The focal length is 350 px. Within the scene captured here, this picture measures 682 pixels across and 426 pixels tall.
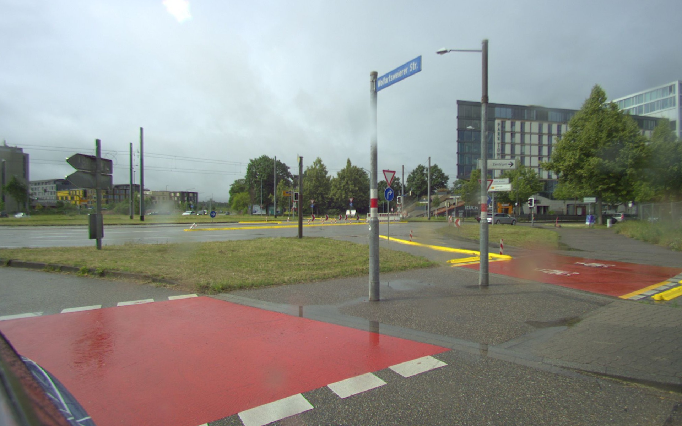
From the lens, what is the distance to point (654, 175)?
136 ft

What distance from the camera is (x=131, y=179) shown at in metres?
41.0

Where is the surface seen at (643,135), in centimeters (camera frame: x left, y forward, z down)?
(-2977, 3433, -717)

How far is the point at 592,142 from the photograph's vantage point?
117 feet

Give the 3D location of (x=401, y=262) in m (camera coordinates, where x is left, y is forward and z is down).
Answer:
(-1.65, 8.93, 1.23)

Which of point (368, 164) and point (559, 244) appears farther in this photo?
point (559, 244)

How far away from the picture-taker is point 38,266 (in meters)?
8.55

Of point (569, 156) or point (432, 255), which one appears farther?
point (569, 156)

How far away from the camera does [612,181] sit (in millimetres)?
34852

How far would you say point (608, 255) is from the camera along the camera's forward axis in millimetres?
12271

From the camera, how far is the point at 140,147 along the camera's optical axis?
1328 inches

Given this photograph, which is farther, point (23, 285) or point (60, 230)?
point (60, 230)

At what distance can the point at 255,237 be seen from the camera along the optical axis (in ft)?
52.6

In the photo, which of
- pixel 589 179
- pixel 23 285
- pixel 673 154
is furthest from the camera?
pixel 673 154

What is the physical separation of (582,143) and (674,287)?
3600cm

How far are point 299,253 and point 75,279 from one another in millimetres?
5373

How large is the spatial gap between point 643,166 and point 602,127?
5.35m

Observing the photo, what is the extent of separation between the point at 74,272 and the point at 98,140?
4815 millimetres

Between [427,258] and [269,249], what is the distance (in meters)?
5.17

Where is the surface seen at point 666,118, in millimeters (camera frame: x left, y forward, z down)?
(-38648, 41460, -10603)

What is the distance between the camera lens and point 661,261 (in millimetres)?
10427

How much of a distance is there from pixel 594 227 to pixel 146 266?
3963 centimetres

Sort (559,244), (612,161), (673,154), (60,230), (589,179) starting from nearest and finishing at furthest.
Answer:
(559,244) → (60,230) → (612,161) → (589,179) → (673,154)
